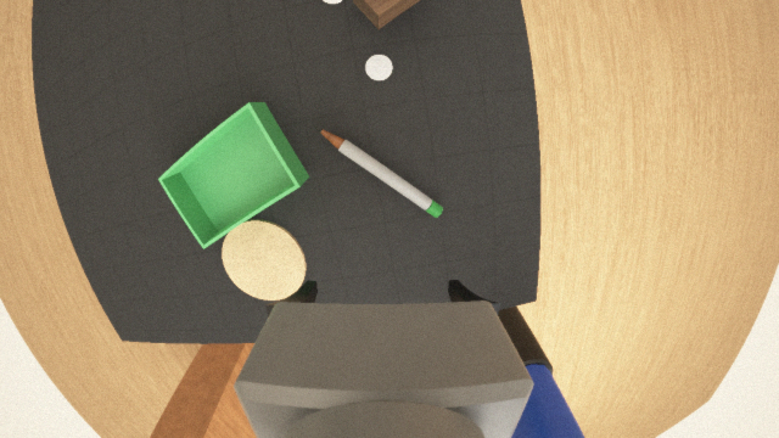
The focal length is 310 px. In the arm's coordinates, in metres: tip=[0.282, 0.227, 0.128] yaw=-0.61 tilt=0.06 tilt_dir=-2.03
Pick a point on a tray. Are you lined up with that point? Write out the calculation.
Tray: pixel (233, 173)
Spot straight below the gripper: (381, 213)
Gap right in the image ≈ -0.131 m
Gap up in the image ≈ 0.039 m
Image right, in the arm's axes = (cos(yaw), sin(yaw)) = (cos(-0.61), sin(-0.61)) = (0.820, -0.573)
Image up, in the arm's axes = (-sin(yaw), cos(yaw)) = (0.573, 0.820)
Move = gap right * image right + gap up * image up = -0.131 * (0.820, -0.573) + 0.039 * (0.573, 0.820) = (-0.085, 0.107) m
Goal = tip + move = (0.282, 0.227) + (-0.085, 0.107) = (0.197, 0.334) m
Length of the move = sqrt((-0.085)^2 + 0.107^2) = 0.137 m
Lined up (within 0.02 m)? 0.137 >= 0.02, so no
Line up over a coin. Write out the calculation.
Coin: pixel (379, 67)
Spot straight below the gripper: (381, 213)
Gap right in the image ≈ -0.001 m
Gap up in the image ≈ 0.122 m
Image right, in the arm's axes = (cos(yaw), sin(yaw)) = (cos(-0.61), sin(-0.61)) = (0.820, -0.573)
Image up, in the arm's axes = (-sin(yaw), cos(yaw)) = (0.573, 0.820)
Move = gap right * image right + gap up * image up = -0.001 * (0.820, -0.573) + 0.122 * (0.573, 0.820) = (0.069, 0.101) m
Goal = tip + move = (0.282, 0.227) + (0.069, 0.101) = (0.351, 0.328) m
Length of the move = sqrt(0.069^2 + 0.101^2) = 0.122 m
Already lined up (within 0.02 m)? 0.122 >= 0.02, so no
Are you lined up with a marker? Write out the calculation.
Marker: pixel (384, 173)
Spot straight below the gripper: (381, 213)
Gap right in the image ≈ 0.002 m
Gap up in the image ≈ 0.038 m
Image right, in the arm's axes = (cos(yaw), sin(yaw)) = (cos(-0.61), sin(-0.61)) = (0.820, -0.573)
Image up, in the arm's axes = (-sin(yaw), cos(yaw)) = (0.573, 0.820)
Move = gap right * image right + gap up * image up = 0.002 * (0.820, -0.573) + 0.038 * (0.573, 0.820) = (0.023, 0.030) m
Goal = tip + move = (0.282, 0.227) + (0.023, 0.030) = (0.305, 0.257) m
Length of the move = sqrt(0.023^2 + 0.030^2) = 0.038 m
Lined up (within 0.02 m)? 0.038 >= 0.02, so no
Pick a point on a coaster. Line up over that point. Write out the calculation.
Coaster: pixel (263, 259)
Spot straight below the gripper: (381, 213)
Gap right in the image ≈ -0.113 m
Gap up in the image ≈ -0.045 m
Image right, in the arm's axes = (cos(yaw), sin(yaw)) = (cos(-0.61), sin(-0.61)) = (0.820, -0.573)
Image up, in the arm's axes = (-sin(yaw), cos(yaw)) = (0.573, 0.820)
Move = gap right * image right + gap up * image up = -0.113 * (0.820, -0.573) + (-0.045) * (0.573, 0.820) = (-0.118, 0.028) m
Goal = tip + move = (0.282, 0.227) + (-0.118, 0.028) = (0.164, 0.255) m
Length of the move = sqrt((-0.118)^2 + 0.028^2) = 0.121 m
Already lined up (within 0.02 m)? 0.121 >= 0.02, so no
